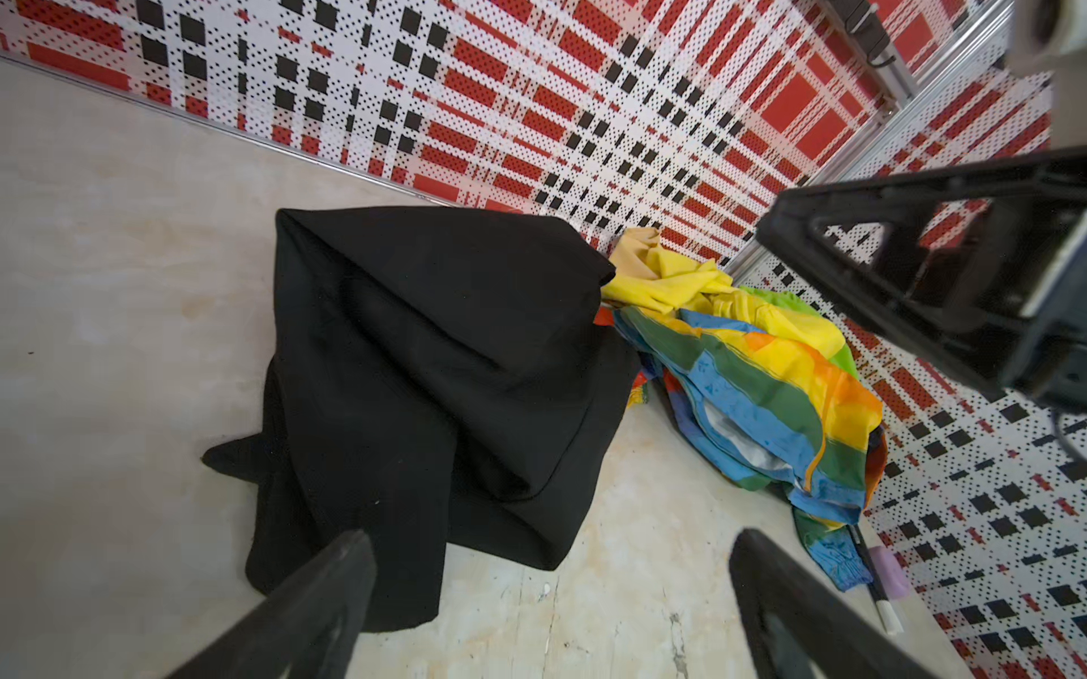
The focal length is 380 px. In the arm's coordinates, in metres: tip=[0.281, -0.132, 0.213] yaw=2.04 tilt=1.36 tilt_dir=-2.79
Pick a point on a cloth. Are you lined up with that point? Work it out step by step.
Cloth: at (435, 377)
Spot straight below the gripper: below the picture
Error right in the picture ≈ -0.028 m
Error up in the picture ≈ 0.126 m
Picture right, in the arm's axes = (cos(yaw), sin(yaw)) = (cos(2.04), sin(2.04)) = (-0.452, 0.892)
Picture up, in the arm's axes = (-sin(yaw), cos(yaw)) = (-0.892, -0.452)
Move = error right * picture right + error up * picture up = -0.028 * (-0.452, 0.892) + 0.126 * (-0.892, -0.452) = (-0.100, -0.082) m
Target = tip + move = (0.281, -0.132) + (-0.100, -0.082) = (0.181, -0.214) m
Distance to move = sqrt((-0.100)^2 + (-0.082)^2) = 0.129 m
Lined up (within 0.02 m)? 0.129 >= 0.02, so no
